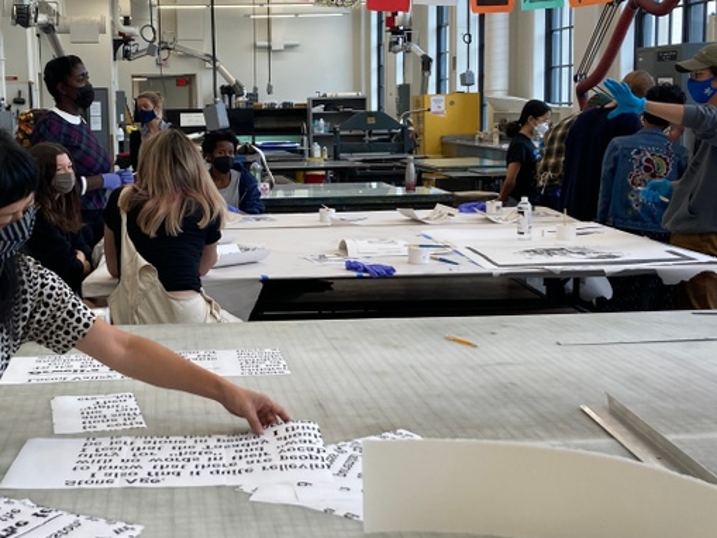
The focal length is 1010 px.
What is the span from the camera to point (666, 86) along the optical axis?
5.35 m

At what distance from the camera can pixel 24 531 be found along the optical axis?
1.22m

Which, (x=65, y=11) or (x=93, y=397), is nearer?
(x=93, y=397)

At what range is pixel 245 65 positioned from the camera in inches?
880

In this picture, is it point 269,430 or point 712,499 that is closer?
point 712,499

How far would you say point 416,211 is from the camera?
536cm

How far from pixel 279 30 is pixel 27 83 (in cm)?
1237

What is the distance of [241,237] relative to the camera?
15.3ft

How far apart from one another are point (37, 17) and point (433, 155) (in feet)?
16.2

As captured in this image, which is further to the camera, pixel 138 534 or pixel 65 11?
pixel 65 11

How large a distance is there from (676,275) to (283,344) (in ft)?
6.79

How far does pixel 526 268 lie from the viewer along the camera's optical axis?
372cm

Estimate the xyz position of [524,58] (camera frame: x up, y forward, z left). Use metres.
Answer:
(2.60, 12.75, -2.02)

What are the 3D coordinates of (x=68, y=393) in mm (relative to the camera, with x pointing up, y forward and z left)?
(-231, 1819, 535)

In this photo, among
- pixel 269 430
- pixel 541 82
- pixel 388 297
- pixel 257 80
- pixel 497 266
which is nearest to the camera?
pixel 269 430

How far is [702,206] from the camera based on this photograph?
4.52 m

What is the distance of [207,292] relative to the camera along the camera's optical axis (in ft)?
11.8

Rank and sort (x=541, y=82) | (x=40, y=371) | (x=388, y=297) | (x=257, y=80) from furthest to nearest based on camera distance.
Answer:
1. (x=257, y=80)
2. (x=541, y=82)
3. (x=388, y=297)
4. (x=40, y=371)

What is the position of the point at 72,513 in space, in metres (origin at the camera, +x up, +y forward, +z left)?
(-0.32, 1.28, 0.37)

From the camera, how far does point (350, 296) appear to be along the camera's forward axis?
4.68 m

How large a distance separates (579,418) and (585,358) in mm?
432

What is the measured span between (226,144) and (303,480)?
13.5 ft

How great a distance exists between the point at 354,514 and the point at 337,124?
808cm
